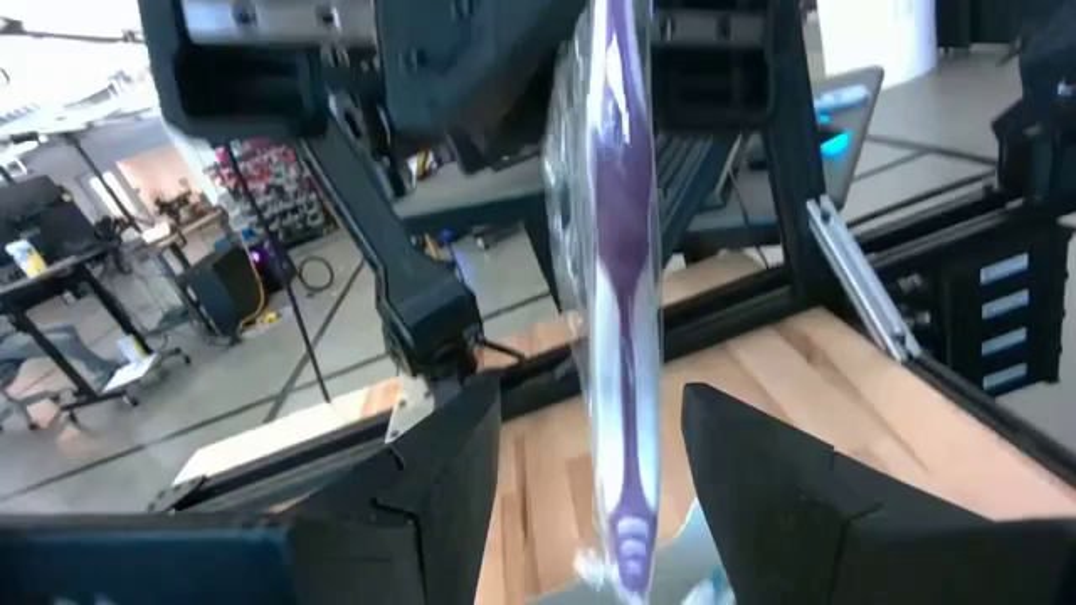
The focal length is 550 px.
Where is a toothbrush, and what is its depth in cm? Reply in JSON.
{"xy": [626, 347], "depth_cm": 11.7}
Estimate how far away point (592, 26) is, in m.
0.100
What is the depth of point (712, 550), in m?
0.290
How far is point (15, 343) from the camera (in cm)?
346.3
